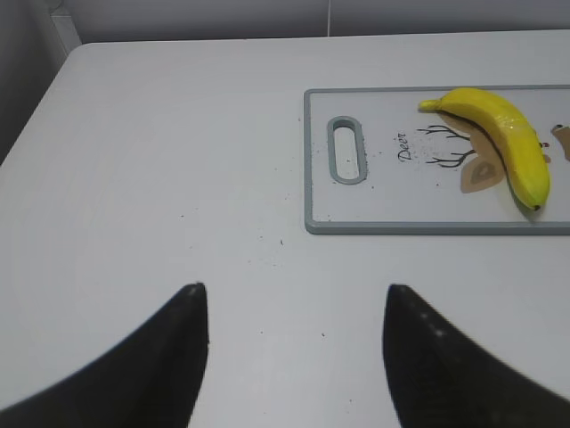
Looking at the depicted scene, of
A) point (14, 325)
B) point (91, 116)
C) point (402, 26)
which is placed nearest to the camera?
point (14, 325)

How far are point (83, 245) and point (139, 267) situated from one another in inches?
2.58

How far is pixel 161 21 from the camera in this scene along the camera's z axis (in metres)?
0.682

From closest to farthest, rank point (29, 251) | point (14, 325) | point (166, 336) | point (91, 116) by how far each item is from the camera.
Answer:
point (166, 336), point (14, 325), point (29, 251), point (91, 116)

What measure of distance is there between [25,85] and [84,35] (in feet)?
0.395

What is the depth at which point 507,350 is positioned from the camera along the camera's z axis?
0.345 m

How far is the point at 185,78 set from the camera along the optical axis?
600 mm

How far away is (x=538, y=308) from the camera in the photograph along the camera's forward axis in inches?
14.44

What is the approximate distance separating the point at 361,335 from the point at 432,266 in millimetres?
96

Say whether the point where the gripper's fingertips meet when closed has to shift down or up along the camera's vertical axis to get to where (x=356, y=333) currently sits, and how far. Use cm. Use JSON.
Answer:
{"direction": "down", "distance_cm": 7.7}

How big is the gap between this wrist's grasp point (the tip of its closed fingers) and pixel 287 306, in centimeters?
26.2

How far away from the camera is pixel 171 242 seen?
422 millimetres

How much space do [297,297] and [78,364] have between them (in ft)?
0.599

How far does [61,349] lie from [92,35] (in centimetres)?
52.5

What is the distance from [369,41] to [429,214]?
0.328 m

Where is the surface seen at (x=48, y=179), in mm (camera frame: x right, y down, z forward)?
(-262, -21, 484)

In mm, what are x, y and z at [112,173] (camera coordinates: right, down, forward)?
(-194, -28, 487)

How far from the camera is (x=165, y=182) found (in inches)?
18.72

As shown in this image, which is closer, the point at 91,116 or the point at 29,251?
the point at 29,251

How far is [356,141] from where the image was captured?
1.647 feet

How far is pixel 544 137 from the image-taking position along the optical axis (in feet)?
1.619

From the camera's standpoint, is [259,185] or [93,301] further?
[259,185]

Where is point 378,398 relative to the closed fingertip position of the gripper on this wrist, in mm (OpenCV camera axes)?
(65, 114, 205)

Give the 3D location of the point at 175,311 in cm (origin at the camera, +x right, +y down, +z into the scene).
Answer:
(-2.5, 2.5, 9.9)

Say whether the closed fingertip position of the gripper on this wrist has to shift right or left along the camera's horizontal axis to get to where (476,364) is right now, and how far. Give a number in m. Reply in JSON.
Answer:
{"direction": "right", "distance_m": 0.032}

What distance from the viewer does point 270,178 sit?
47.3 cm

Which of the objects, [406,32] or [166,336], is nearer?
[166,336]
